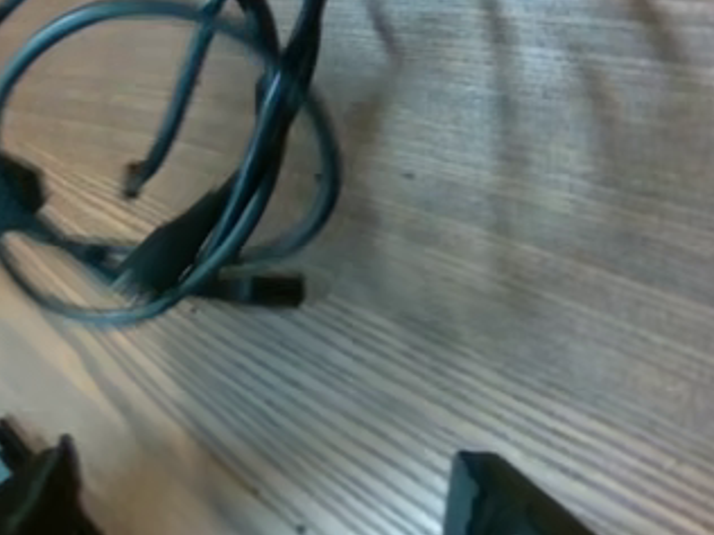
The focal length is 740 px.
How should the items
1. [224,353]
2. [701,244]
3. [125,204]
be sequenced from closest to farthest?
[701,244] → [224,353] → [125,204]

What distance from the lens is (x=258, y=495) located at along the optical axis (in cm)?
36.3

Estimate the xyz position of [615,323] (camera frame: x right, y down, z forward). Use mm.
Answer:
(79, 17, 239)

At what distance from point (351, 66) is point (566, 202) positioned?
4.33 inches

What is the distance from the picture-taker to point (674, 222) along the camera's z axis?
0.225 metres

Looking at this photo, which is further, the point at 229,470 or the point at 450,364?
the point at 229,470

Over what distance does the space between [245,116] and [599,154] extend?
177 mm

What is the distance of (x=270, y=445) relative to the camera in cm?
35.5

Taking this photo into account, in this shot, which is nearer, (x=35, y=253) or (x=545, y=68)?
(x=545, y=68)

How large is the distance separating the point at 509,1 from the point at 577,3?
0.081 feet

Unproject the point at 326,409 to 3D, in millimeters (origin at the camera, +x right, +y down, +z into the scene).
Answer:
(-15, 62, 327)

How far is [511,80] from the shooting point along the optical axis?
0.255 m

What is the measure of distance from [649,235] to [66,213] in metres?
0.387

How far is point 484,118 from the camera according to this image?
26.4 centimetres

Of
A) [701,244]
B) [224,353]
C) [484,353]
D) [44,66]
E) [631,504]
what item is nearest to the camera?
[701,244]

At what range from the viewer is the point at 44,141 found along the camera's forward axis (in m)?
0.508

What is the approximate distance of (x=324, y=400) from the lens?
1.076ft

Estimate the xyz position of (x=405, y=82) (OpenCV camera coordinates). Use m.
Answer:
(0.018, -0.072, 0.286)

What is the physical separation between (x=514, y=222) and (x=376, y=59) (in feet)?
0.293

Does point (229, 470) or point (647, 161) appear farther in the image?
point (229, 470)

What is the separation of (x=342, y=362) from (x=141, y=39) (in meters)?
0.230

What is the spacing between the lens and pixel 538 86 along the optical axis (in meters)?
0.249

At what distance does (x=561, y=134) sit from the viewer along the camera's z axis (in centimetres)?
24.5
